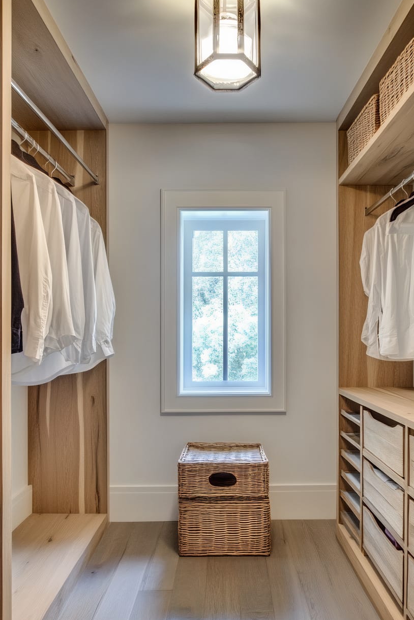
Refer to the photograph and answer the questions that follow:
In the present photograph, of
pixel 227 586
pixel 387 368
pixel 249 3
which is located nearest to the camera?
pixel 249 3

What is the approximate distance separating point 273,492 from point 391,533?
1034mm

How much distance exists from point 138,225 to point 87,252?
630 millimetres

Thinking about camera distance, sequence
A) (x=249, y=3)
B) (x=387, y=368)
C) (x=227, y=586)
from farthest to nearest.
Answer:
(x=387, y=368) → (x=227, y=586) → (x=249, y=3)

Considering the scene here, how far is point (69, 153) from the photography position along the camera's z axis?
2778mm

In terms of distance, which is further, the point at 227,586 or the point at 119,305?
the point at 119,305

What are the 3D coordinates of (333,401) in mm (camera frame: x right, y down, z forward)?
(776, 564, 2731)

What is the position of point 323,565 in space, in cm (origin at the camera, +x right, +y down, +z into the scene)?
(57, 126, 216)

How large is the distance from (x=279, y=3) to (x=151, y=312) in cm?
166

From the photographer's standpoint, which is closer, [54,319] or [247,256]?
[54,319]

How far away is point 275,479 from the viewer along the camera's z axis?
271 centimetres

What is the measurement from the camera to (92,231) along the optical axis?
7.89ft

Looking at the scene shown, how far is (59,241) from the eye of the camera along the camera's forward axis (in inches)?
74.5

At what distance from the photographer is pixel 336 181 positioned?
277cm

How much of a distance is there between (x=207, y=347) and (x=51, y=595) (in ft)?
5.26

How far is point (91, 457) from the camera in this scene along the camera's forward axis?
2.66 meters

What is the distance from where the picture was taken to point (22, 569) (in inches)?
77.8

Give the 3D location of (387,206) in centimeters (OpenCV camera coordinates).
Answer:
(107, -61, 269)

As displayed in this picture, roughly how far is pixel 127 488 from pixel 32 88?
2.23m

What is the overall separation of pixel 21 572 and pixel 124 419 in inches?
38.7

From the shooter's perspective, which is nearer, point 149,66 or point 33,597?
point 33,597

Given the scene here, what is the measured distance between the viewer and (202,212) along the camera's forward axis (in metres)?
2.85

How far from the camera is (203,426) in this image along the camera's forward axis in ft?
9.00
